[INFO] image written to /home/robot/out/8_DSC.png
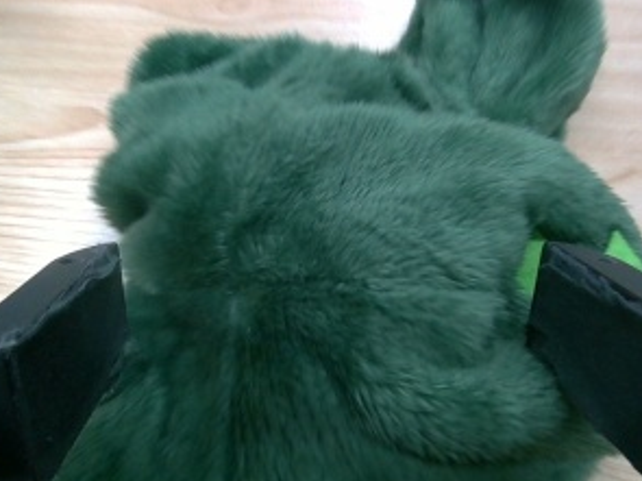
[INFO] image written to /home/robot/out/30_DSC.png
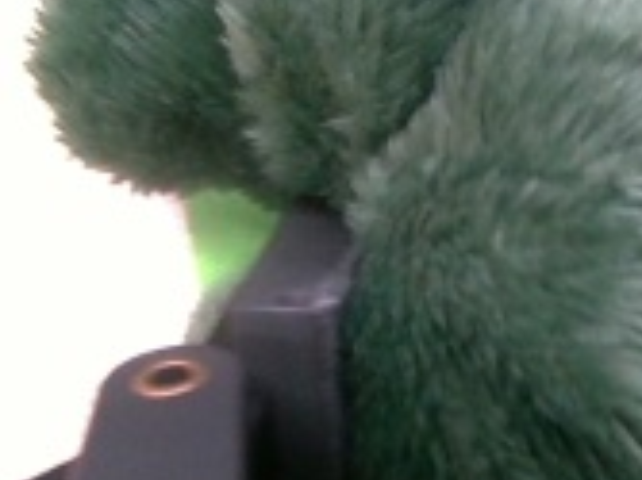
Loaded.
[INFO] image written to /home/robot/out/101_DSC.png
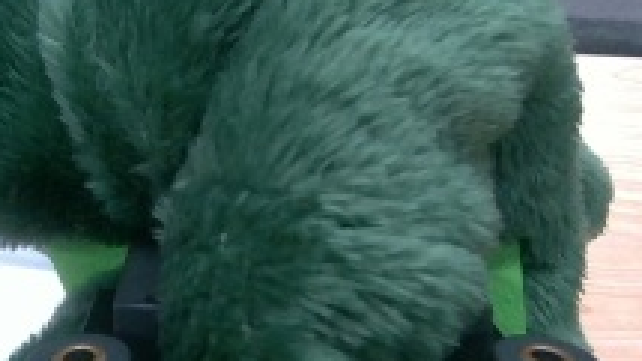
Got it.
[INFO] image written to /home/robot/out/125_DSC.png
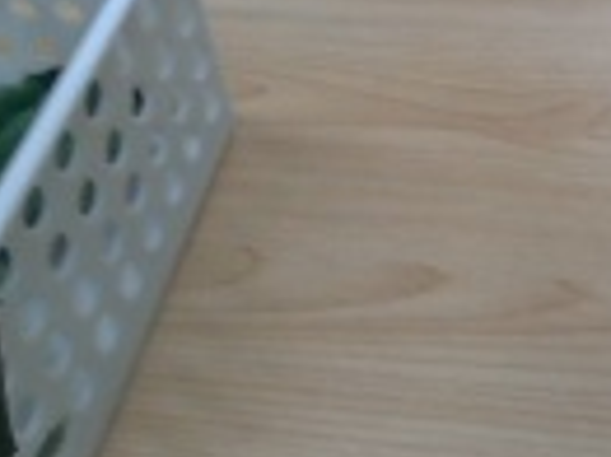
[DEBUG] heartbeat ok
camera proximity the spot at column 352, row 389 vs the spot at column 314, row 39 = The spot at column 352, row 389.
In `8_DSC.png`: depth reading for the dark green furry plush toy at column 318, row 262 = 3.2 in.
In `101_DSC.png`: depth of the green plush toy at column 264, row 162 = 2.8 in.
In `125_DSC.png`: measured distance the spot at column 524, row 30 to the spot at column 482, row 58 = 0.7 in.
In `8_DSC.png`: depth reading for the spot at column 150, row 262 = 3.5 in.
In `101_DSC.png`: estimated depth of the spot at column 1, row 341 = 11.1 in.
